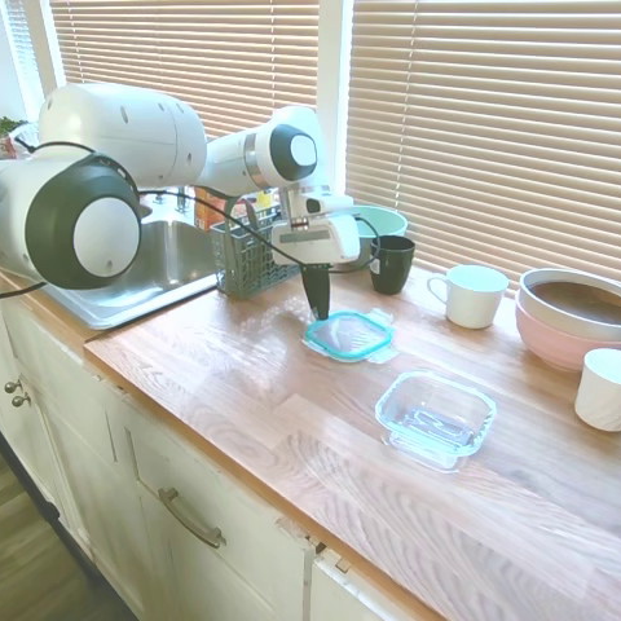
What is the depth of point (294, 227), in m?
0.85
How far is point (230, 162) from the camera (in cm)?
75.6
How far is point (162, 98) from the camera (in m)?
0.53
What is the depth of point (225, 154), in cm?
76.0
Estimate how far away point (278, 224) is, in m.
0.91
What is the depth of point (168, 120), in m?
0.53
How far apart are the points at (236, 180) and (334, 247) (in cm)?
18.4
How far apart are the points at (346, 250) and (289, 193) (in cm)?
13.6
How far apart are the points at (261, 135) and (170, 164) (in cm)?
22.5
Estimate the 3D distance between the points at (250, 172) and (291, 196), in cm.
9.6
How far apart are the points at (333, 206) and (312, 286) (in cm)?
15.6
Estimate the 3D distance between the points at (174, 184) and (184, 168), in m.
0.02
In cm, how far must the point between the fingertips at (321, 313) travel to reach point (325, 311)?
1.1
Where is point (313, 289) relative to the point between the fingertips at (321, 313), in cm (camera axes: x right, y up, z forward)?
-1.5, 4.3, -1.6
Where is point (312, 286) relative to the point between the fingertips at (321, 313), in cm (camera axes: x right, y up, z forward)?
-1.7, 4.7, -1.3
